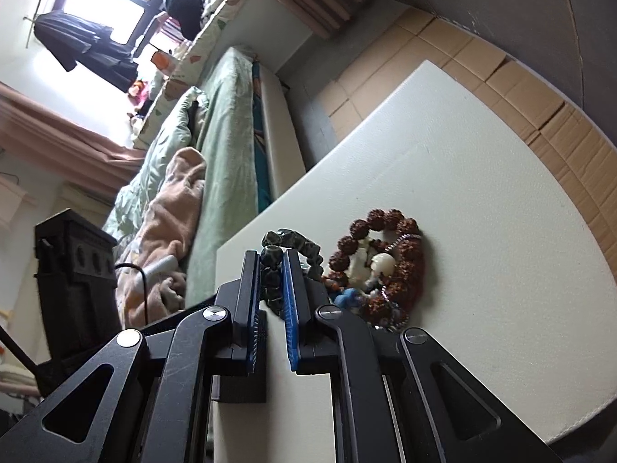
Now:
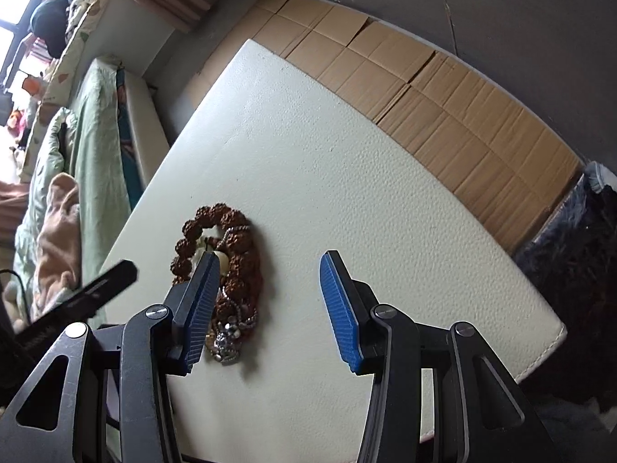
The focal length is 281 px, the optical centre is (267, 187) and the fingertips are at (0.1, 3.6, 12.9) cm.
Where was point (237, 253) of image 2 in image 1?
[407, 259]
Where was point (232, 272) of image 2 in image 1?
[399, 276]
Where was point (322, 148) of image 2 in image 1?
[499, 178]
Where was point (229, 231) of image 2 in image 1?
[405, 237]
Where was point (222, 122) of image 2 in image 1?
[398, 134]
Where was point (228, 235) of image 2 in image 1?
[402, 240]
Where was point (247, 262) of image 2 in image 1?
[416, 269]
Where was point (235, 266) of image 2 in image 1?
[404, 271]
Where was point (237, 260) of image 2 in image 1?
[408, 265]
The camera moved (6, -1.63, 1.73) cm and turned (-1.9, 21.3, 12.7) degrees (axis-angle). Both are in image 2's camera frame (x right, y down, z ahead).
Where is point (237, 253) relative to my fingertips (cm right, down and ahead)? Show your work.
In image 1: (407, 259)
Lens distortion: too large to triangulate
Depth ≈ 19.6 cm
Right of the camera = (x − centre x) × depth / focal length = (237 − 267) × 19.6 / 281 = -2.1 cm
Down from the camera = (y − centre y) × depth / focal length = (253 − 187) × 19.6 / 281 = 4.6 cm
From the fingertips = (right, down, depth) − fingertips = (-2.1, 4.6, 19.6) − (0.1, 3.6, 12.9) = (-2.2, 1.0, 6.7) cm
Would the fingertips close on that exact spot? no
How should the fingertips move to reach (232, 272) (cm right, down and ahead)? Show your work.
In image 1: (399, 276)
Lens distortion: too large to triangulate
Depth ≈ 19.3 cm
Right of the camera ≈ -2.5 cm
Down from the camera ≈ 6.0 cm
From the fingertips = (right, down, depth) − fingertips = (-2.5, 6.0, 19.3) − (0.1, 3.6, 12.9) = (-2.6, 2.4, 6.4) cm
Would the fingertips close on that exact spot? no
